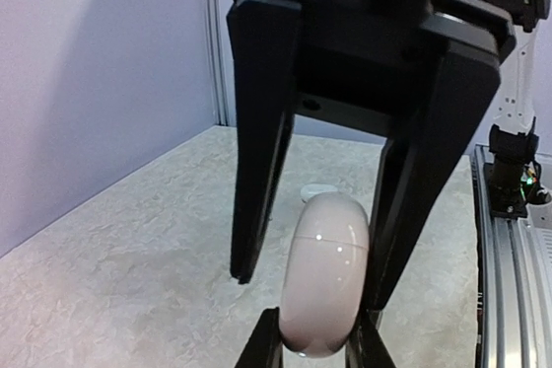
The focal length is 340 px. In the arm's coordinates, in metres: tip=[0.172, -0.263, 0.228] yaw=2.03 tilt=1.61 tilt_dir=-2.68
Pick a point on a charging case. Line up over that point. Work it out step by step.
Charging case: at (325, 262)
Where the gripper would land: (314, 323)
Error right in the picture ≈ 0.002 m
Error up in the picture ≈ -0.004 m
Picture right, in the arm's axes = (cos(yaw), sin(yaw)) = (cos(2.03), sin(2.03)) = (-0.443, 0.896)
Picture up, in the arm's axes = (-sin(yaw), cos(yaw)) = (-0.896, -0.443)
Move = error right × picture right + error up × picture up = 0.002 × (-0.443, 0.896) + (-0.004) × (-0.896, -0.443) = (0.003, 0.004) m
Goal = tip + move = (0.172, -0.263) + (0.003, 0.004) = (0.175, -0.259) m
Distance to move = √(0.003² + 0.004²) = 0.005 m
Already lined up (within 0.02 m)? 0.005 < 0.02, so yes
